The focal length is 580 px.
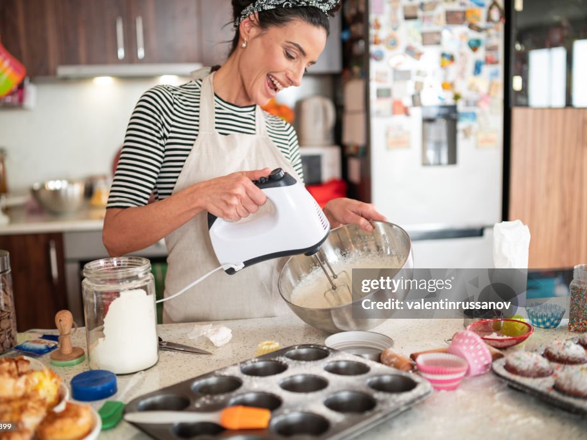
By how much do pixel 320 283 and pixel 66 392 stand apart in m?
0.62

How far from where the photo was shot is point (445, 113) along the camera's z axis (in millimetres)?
2711

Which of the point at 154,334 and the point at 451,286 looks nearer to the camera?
the point at 154,334

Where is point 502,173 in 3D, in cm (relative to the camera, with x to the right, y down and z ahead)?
(103, -23, 284)

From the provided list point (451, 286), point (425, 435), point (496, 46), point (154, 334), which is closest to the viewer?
point (425, 435)

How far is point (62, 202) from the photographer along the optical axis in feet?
8.81

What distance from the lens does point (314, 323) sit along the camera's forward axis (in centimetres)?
112

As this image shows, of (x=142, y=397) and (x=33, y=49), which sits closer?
(x=142, y=397)

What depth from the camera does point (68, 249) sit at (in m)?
2.59

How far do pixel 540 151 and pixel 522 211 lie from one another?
299 mm

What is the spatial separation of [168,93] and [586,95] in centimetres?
222

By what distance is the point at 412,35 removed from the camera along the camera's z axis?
2.64 metres

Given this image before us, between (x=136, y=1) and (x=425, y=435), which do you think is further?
(x=136, y=1)

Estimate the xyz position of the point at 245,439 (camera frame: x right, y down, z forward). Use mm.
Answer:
(-60, 276, 722)

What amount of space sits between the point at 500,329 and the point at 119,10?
2353 millimetres

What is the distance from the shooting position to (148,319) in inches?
39.1

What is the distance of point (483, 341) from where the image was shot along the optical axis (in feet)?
3.37

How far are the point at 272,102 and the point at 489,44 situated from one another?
43.6 inches

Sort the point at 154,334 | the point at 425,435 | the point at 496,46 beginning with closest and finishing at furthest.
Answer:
the point at 425,435, the point at 154,334, the point at 496,46

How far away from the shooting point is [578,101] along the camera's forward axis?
2.79 metres

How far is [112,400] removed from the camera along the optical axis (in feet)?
2.95

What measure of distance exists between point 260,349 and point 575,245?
2.38 meters

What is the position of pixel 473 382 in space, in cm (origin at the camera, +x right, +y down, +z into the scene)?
(29, 27, 94)
